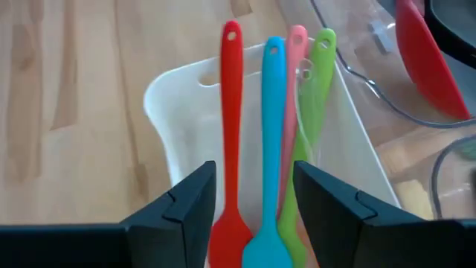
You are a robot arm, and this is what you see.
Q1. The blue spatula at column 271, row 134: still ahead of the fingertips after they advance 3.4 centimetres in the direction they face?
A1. Yes.

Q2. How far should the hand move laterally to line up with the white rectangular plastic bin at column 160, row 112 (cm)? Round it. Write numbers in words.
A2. Seven centimetres to the left.

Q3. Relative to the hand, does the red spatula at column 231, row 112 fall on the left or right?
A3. Left.

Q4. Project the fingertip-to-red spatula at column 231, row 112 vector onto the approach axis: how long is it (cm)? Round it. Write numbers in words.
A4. Seven centimetres.

